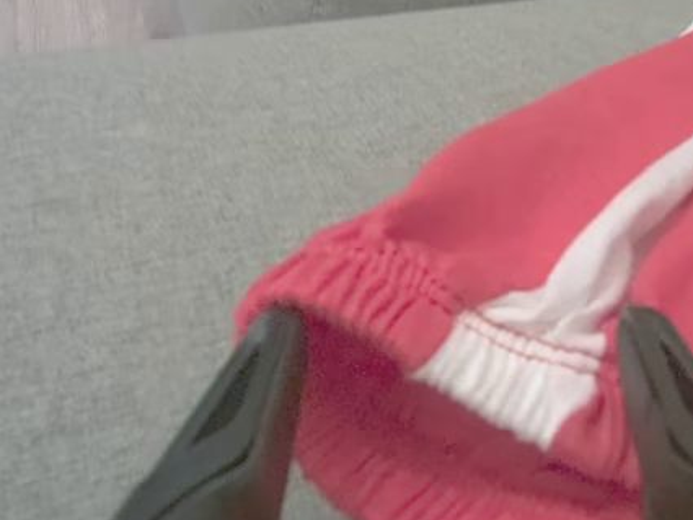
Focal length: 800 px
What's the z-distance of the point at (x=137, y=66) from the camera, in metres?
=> Around 0.252 m.
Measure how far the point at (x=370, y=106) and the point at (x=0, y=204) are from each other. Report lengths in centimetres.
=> Around 10.1 cm.
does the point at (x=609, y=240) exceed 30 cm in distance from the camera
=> No.
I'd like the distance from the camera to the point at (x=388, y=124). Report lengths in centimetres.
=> Around 23.1 cm.
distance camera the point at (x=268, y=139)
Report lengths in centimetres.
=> Around 22.5 cm.
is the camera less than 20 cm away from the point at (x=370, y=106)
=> No.
